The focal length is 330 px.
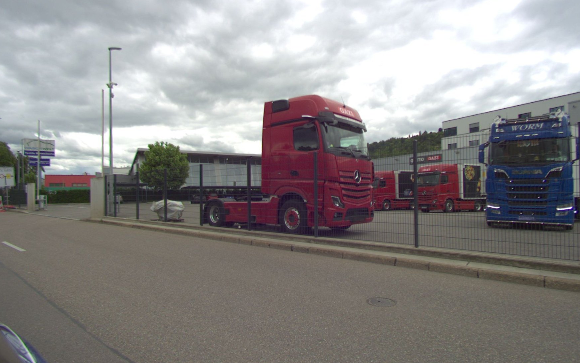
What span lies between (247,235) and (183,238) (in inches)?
90.9

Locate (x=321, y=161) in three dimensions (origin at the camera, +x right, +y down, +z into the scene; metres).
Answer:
(0.83, -0.50, 8.62)

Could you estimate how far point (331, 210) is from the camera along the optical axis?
326 inches

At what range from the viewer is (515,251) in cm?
642

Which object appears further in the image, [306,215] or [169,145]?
[169,145]

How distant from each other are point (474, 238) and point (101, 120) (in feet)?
62.3

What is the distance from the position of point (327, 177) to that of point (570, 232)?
7.67 meters

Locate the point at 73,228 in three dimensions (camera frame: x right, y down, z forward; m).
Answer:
(-9.13, 1.94, 14.04)

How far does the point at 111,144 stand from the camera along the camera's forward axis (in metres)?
18.4

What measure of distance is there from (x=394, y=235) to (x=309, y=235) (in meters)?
2.44

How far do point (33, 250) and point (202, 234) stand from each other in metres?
4.37

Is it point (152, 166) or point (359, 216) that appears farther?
point (152, 166)

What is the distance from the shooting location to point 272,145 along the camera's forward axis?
32.1 ft

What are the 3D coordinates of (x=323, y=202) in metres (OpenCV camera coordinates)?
(0.88, 0.52, 8.55)

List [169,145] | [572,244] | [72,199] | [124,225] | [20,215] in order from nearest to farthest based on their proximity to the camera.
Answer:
1. [572,244]
2. [124,225]
3. [20,215]
4. [72,199]
5. [169,145]

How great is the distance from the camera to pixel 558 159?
34.3ft

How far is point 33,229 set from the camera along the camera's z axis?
1443 centimetres

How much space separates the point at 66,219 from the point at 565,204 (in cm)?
2355

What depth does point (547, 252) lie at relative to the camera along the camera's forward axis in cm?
646

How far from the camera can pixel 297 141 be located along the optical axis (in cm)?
937

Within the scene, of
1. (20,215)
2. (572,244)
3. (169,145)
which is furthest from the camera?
(169,145)

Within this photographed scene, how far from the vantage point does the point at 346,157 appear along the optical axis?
885 centimetres
